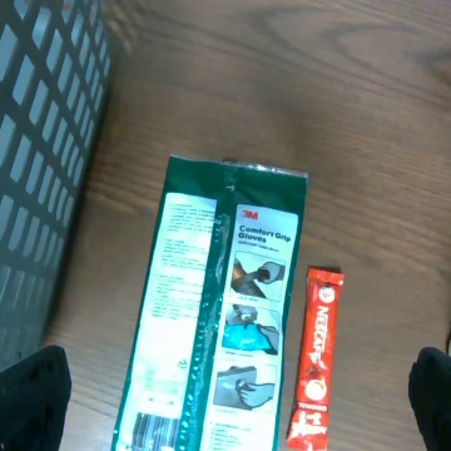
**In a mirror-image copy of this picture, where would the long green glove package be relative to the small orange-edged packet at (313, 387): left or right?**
right

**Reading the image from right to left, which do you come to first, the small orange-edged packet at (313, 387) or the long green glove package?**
the small orange-edged packet

